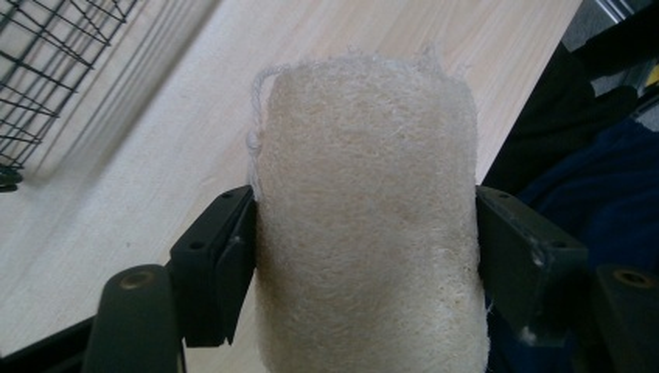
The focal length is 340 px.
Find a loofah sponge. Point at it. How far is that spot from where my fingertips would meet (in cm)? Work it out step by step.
Where the fingertips would meet: at (358, 209), depth ≈ 11.4 cm
Loofah sponge: at (366, 226), depth ≈ 7.9 cm
Ahead = object depth - fingertip depth = 7.9 - 11.4 = -3.5 cm
Right of the fingertips ≈ -0.1 cm
Down from the fingertips ≈ 0.2 cm
Straight-line distance = sqrt(ahead^2 + right^2 + down^2) = sqrt((-3.5)^2 + (-0.1)^2 + 0.2^2) = 3.5 cm
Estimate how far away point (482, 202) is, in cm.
8.7
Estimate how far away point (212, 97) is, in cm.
17.3
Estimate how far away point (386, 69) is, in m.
0.079
